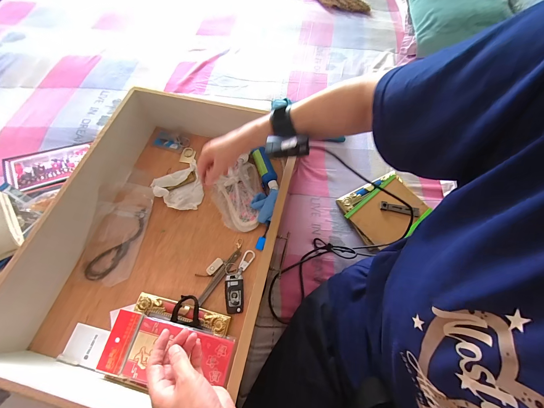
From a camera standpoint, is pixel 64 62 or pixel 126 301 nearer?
pixel 126 301

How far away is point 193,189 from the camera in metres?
0.575

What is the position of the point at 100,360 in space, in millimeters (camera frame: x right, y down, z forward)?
(-293, 268, 421)

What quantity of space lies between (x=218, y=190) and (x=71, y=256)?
1.083ft

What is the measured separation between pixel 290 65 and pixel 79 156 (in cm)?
75.6

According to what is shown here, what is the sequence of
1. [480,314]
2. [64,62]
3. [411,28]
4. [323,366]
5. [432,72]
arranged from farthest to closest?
[411,28] → [64,62] → [323,366] → [432,72] → [480,314]

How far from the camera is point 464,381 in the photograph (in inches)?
6.84

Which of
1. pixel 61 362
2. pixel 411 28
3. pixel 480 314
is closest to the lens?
pixel 480 314

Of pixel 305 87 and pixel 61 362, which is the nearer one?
pixel 61 362

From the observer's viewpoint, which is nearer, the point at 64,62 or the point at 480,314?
the point at 480,314

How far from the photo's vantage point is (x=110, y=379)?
412 mm

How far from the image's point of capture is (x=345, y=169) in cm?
64.6

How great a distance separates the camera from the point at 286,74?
94.6 centimetres

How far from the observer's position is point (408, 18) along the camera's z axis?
984mm

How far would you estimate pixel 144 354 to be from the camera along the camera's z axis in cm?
41.7

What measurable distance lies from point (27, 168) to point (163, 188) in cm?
31.2

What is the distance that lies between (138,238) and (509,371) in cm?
57.9

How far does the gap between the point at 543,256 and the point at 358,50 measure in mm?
970

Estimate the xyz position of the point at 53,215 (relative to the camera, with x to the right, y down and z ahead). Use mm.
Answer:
(-418, 22, 471)

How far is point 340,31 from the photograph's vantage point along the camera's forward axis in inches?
37.25

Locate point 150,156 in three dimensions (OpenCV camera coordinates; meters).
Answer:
(-0.306, -0.119, 0.619)

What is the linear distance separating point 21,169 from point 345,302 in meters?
0.732

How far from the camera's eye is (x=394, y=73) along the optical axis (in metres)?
0.290
